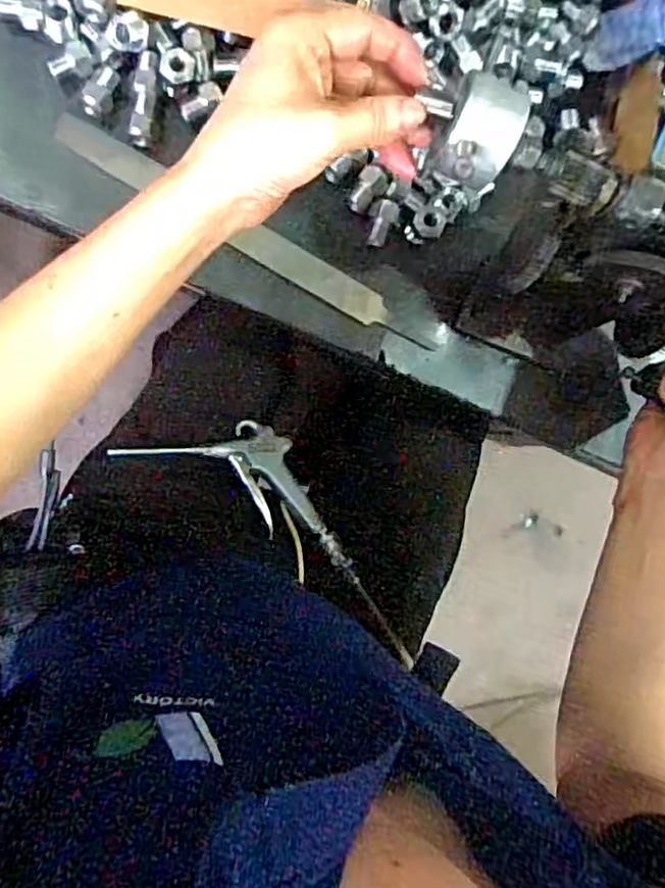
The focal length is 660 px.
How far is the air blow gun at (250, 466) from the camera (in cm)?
61.5
